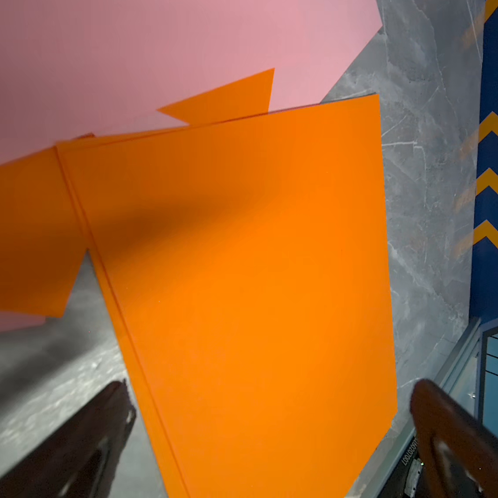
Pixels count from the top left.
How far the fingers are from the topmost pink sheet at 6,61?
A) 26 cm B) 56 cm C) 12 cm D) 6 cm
C
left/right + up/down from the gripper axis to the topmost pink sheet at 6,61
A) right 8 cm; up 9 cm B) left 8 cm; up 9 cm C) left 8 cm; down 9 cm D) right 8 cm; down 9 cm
B
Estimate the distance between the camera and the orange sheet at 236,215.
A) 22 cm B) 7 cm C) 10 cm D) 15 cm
D
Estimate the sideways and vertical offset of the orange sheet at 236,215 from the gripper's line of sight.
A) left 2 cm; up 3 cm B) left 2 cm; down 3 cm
A
